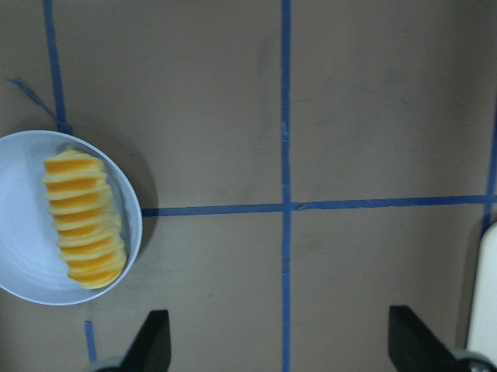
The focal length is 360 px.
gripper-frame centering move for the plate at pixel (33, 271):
left 11 inches, down 3 inches
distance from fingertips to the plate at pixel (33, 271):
15 inches
